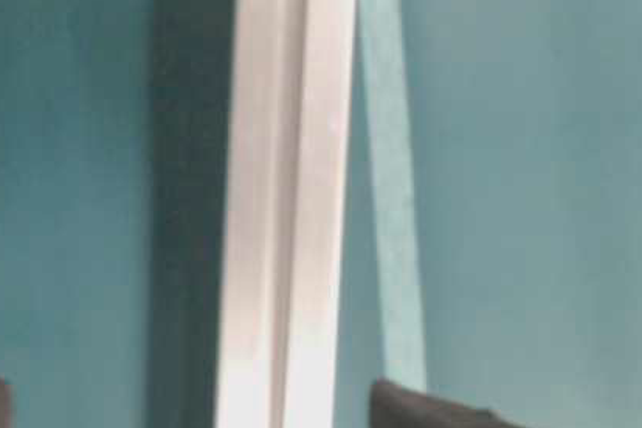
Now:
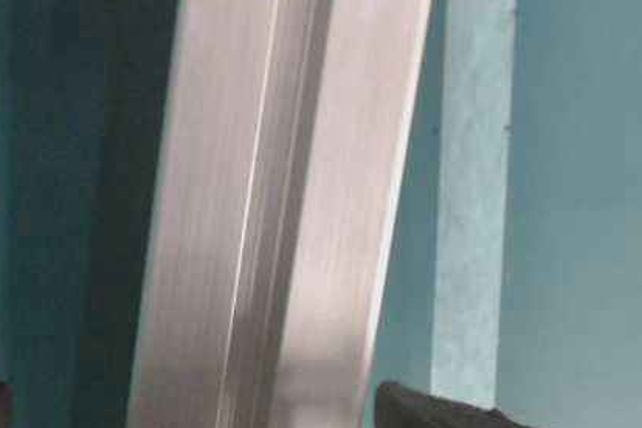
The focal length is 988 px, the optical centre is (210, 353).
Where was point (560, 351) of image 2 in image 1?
[465, 388]
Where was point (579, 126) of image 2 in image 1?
[460, 257]
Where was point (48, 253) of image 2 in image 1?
[162, 354]
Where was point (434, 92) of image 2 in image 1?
[374, 246]
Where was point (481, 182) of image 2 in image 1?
[407, 294]
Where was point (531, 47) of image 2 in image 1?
[427, 216]
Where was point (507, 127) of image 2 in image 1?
[419, 262]
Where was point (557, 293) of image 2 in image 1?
[459, 354]
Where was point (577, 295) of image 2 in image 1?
[471, 354]
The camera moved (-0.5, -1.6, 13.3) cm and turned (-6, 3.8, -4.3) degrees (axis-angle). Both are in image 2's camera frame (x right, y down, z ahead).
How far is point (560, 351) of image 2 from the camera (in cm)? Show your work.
Match in image 1: (465, 388)
Lens distortion: small
Corrected for the turn = (465, 388) rotated by (6, -3.8, 4.3) degrees = (397, 301)
Parallax in x = 397 - 560 = -163 px
Pixels from centre = 397 - 210 = 187 px
Depth = (focal length × move right - pixels from centre × move ahead) / parallax = (988 × (-0.5) - 187 × 13.3) / (-163) = (-494 - 2487.1) / (-163) = -2981.1 / (-163) = 18.3 cm
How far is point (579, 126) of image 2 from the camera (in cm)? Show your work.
Match in image 1: (460, 257)
Lens distortion: small
Corrected for the turn = (460, 257) rotated by (6, -3.8, 4.3) degrees = (405, 170)
Parallax in x = 405 - 579 = -174 px
Pixels from centre = 405 - 210 = 195 px
Depth = (focal length × move right - pixels from centre × move ahead) / parallax = (988 × (-0.5) - 195 × 13.3) / (-174) = (-494 - 2593.5) / (-174) = -3087.5 / (-174) = 17.7 cm
